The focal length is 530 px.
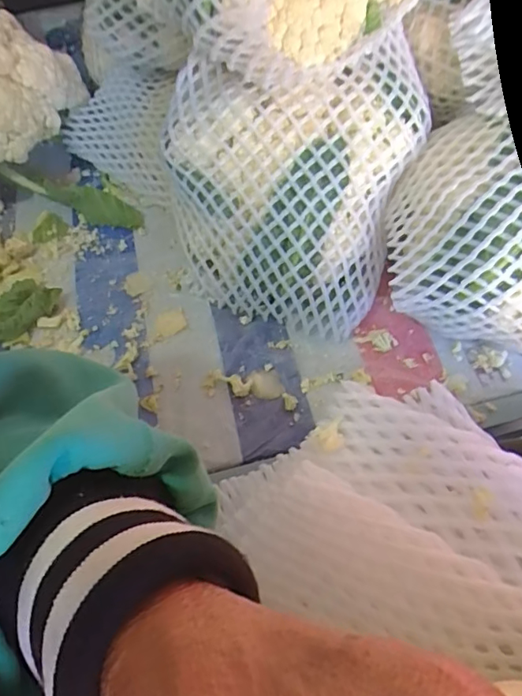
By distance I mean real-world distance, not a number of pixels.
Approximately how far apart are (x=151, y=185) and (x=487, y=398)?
357 millimetres

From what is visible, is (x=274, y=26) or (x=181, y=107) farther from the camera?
(x=181, y=107)

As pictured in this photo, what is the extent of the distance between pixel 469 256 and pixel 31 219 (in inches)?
16.34

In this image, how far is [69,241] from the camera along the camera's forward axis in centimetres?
51.4

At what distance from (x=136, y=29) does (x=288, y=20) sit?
19.3cm

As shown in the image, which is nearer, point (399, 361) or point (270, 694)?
point (270, 694)

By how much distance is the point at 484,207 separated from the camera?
35.7cm

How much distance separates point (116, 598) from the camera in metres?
0.133

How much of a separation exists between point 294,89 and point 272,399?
0.229 m

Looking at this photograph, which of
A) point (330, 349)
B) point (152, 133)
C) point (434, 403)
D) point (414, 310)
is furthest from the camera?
point (152, 133)

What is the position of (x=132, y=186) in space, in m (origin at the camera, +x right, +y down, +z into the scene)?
(-0.130, -0.164, 0.533)

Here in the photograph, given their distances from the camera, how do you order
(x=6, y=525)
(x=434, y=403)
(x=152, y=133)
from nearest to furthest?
(x=6, y=525) → (x=434, y=403) → (x=152, y=133)

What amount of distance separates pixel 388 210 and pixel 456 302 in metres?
0.095

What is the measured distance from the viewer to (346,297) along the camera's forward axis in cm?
43.0

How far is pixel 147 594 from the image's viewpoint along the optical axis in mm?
136

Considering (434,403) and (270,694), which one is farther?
(434,403)

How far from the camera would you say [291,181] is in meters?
0.388

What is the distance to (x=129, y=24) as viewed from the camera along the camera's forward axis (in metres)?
0.450

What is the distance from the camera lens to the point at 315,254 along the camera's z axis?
1.316 ft

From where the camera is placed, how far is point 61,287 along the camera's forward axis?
0.477 metres

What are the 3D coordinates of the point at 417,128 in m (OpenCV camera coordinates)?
(0.116, -0.163, 0.389)

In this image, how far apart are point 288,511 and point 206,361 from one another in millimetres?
200

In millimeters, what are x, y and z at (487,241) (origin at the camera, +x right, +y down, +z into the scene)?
(153, -72, 356)
